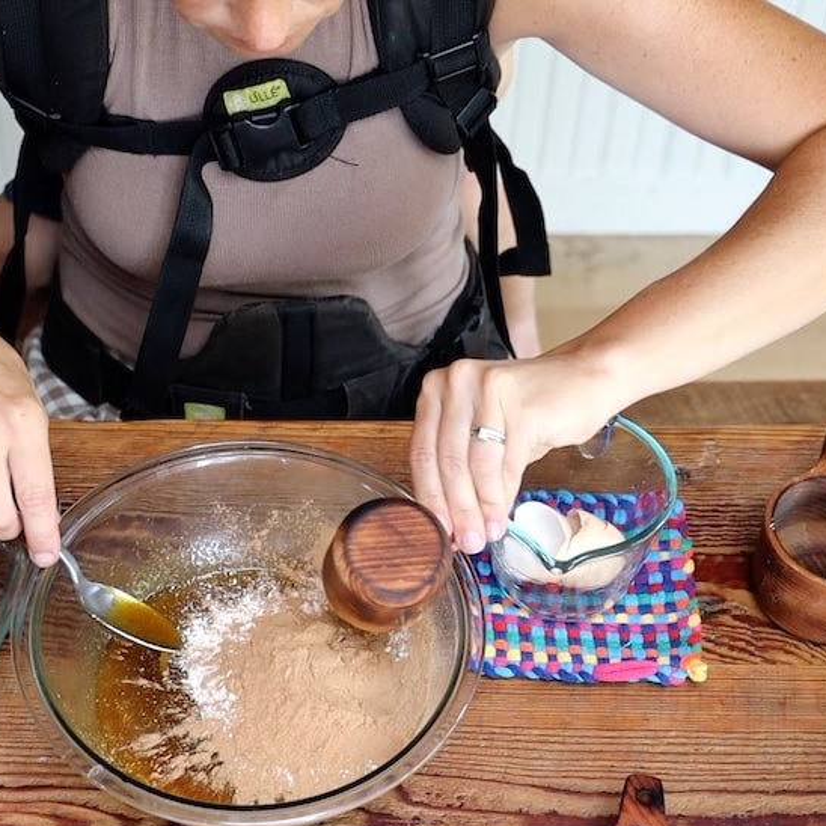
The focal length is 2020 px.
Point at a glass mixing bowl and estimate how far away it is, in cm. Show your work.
Position in the image: (246, 645)
Opposite edges: (32, 579), (458, 713)
Size in the image = sqrt((458 - 32)^2 + (713 - 579)^2) = 447 px
Physical size: about 24.4 cm
Distance = focal length * physical size / size in the image = 2020 * 24.4 / 447 = 110.3 cm
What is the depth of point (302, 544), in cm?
117.9
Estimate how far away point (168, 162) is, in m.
1.280
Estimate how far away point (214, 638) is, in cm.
112.2
